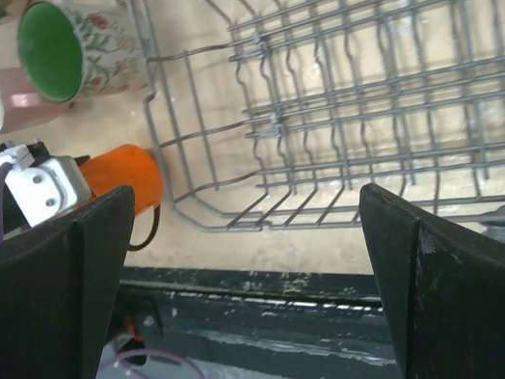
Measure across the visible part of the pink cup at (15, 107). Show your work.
Real size ≈ 7.5 cm
Endpoints: (11, 69), (18, 129)
Apparent size = √((18 - 11)² + (129 - 69)²) = 60 px
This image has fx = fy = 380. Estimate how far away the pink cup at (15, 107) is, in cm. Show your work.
Distance from the camera = focal length · real size / apparent size = 380 · 7.5 / 60 = 47.5 cm
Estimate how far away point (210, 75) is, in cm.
43.0
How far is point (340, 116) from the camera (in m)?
0.373
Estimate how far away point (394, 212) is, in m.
0.114
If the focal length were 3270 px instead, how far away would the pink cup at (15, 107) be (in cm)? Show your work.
Distance from the camera = focal length · real size / apparent size = 3270 · 7.5 / 60 = 408.8 cm
